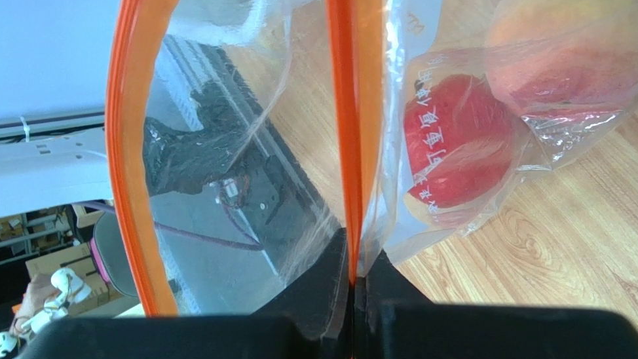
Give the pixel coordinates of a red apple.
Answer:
(456,145)

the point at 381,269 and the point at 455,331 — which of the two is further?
the point at 381,269

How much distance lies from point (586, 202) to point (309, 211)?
0.29 metres

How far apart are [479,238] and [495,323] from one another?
0.31m

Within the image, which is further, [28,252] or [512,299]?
[28,252]

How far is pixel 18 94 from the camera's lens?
0.69m

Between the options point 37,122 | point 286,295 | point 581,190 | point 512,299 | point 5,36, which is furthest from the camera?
point 37,122

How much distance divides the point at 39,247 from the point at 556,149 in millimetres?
4818

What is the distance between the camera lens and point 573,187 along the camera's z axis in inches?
10.05

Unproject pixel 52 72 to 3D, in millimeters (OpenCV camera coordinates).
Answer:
(-411, -166, 689)

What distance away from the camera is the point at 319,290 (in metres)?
0.09

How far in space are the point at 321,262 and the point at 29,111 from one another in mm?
778

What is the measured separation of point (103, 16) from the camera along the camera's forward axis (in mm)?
662

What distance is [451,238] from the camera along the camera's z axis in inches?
13.29

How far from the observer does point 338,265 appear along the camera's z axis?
10.8 centimetres

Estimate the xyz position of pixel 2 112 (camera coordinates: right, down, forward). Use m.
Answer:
(-0.492, -0.104, 0.698)

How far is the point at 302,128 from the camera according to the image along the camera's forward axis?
455 mm

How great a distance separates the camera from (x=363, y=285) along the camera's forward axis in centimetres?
9.5
